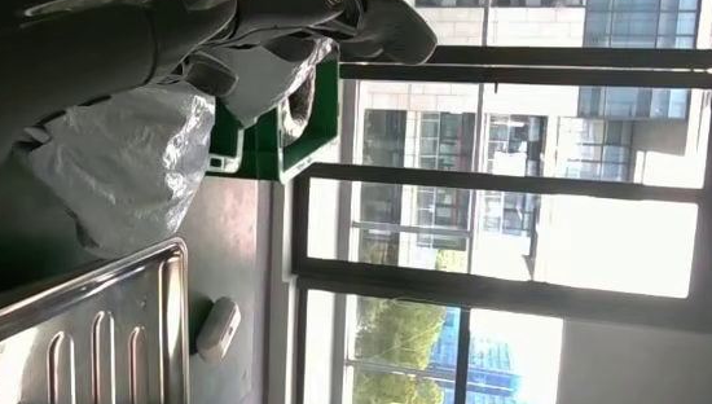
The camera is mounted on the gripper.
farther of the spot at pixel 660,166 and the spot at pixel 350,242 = the spot at pixel 350,242
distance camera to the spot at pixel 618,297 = 218 cm
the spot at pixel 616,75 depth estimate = 207 cm
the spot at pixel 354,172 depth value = 238 cm
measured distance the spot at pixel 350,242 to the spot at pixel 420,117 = 61 cm
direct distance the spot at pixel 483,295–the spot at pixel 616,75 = 97 cm
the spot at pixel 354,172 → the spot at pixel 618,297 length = 113 cm
